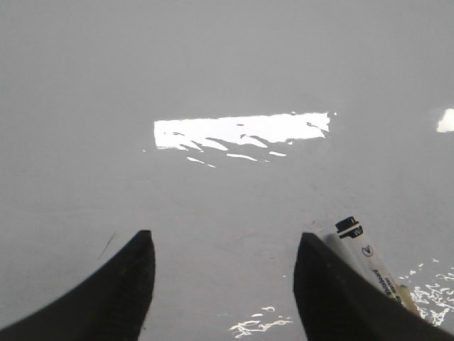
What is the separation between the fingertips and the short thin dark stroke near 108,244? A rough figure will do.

Distance is 121 mm.

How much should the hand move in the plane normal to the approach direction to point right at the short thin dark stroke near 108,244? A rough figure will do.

The gripper should go 70 mm left and 52 mm down.

